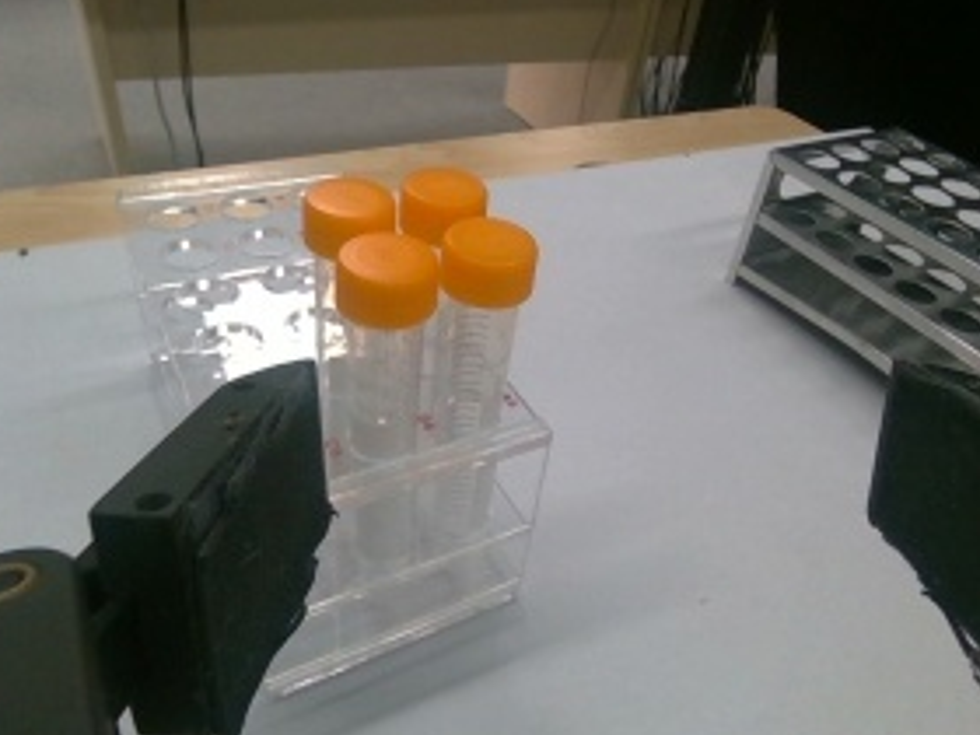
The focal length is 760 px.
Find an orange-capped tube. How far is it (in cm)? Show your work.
Position in the image: (442, 194)
Endpoints: (400, 206), (484, 206)
Size in the image = 484 − 400 = 84 px
True size ≈ 1.9 cm
Distance = focal length × true size / size in the image = 760 × 1.9 / 84 = 17.2 cm
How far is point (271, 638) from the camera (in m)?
0.080
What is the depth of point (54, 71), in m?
2.184
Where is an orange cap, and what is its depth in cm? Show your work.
Position in the image: (488, 264)
Endpoints: (442, 262), (533, 262)
Size in the image = 533 − 442 = 91 px
True size ≈ 1.9 cm
Distance = focal length × true size / size in the image = 760 × 1.9 / 91 = 15.9 cm
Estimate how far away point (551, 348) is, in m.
0.337
